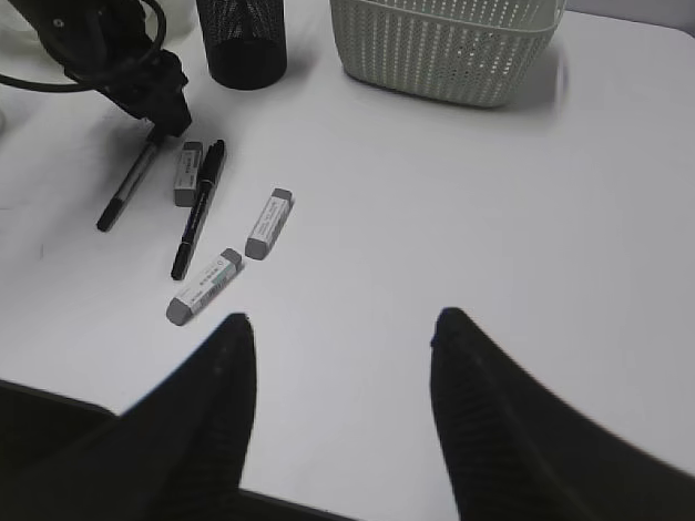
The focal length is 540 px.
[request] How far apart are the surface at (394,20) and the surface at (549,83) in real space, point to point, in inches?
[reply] Looks like 7.0 in.
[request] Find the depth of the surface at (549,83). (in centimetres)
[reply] 51.9 cm from the camera.
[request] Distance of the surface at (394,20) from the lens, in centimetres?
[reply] Looks like 43.5 cm.
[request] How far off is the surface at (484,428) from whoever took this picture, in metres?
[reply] Estimated at 0.087 m.
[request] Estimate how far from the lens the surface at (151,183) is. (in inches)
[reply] Roughly 16.8 in from the viewpoint.
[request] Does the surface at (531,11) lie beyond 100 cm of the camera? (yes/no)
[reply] no
